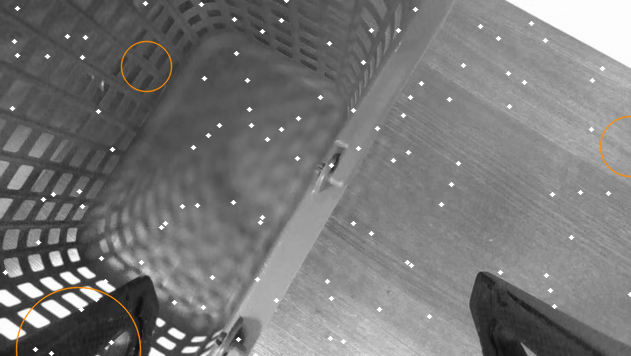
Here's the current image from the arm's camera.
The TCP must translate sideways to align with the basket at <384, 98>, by 3.4 cm to the right.
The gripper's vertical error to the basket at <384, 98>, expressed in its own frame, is 3.8 cm up.
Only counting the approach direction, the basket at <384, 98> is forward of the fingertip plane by 8.9 cm.
